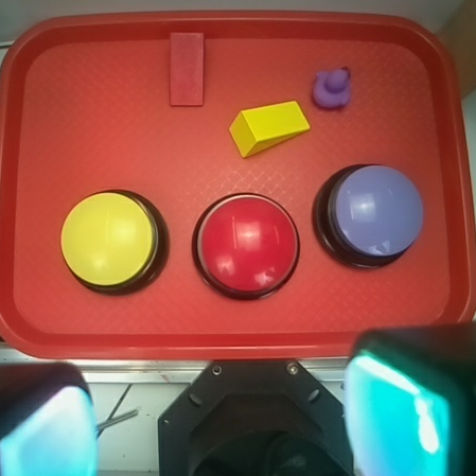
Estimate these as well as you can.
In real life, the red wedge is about 6.6 cm long.
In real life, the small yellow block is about 6.4 cm long.
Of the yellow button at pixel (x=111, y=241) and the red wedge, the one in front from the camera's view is the yellow button.
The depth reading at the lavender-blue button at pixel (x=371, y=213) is 26.4 cm.
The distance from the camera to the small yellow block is 28.4 cm.
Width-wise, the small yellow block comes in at 3.2 cm.
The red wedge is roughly 2.9 cm across.
